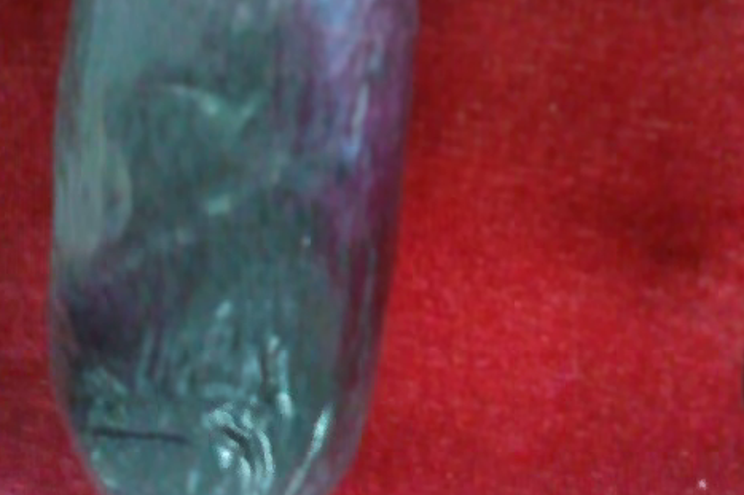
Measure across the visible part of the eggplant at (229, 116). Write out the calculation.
True size ≈ 4.0 cm
Edges: (58, 102), (402, 131)
Size in the image = √((402 − 58)² + (131 − 102)²) = 345 px
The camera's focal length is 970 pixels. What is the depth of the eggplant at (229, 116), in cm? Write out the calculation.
Depth = focal length × true size / size in the image = 970 × 4.0 / 345 = 11.2 cm
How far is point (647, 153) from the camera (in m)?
0.141
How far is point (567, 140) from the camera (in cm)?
14.2
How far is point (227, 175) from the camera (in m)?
0.108
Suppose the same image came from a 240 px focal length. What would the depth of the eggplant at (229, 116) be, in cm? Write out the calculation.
Depth = focal length × true size / size in the image = 240 × 4.0 / 345 = 2.8 cm
